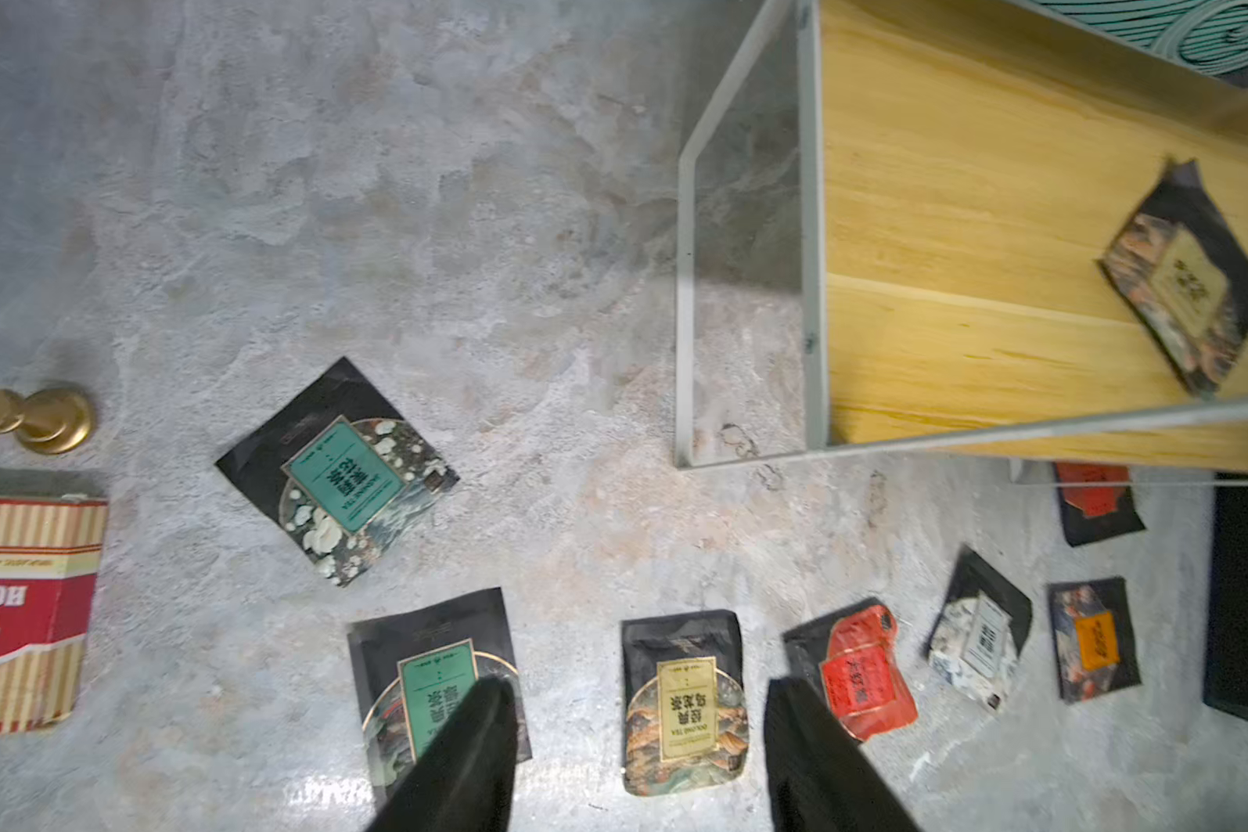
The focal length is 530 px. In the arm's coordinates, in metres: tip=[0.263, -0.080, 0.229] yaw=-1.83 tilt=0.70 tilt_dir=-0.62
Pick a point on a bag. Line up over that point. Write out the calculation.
Bag: at (684, 653)
Going straight down, the gripper lands at: (531, 569)
Offset right in the picture ≈ 0.093 m
Offset up in the picture ≈ -0.050 m
Picture right, in the arm's axes = (cos(yaw), sin(yaw)) = (cos(-1.83), sin(-1.83)) = (-0.256, -0.967)
Picture up, in the arm's axes = (-sin(yaw), cos(yaw)) = (0.967, -0.256)
Move = offset right * picture right + offset up * picture up = 0.093 * (-0.256, -0.967) + (-0.050) * (0.967, -0.256) = (-0.072, -0.077) m
Goal = tip + move = (0.263, -0.080) + (-0.072, -0.077) = (0.191, -0.157) m
Distance to move = sqrt((-0.072)^2 + (-0.077)^2) = 0.105 m
Lined up already (within 0.02 m)? 0.105 >= 0.02, so no
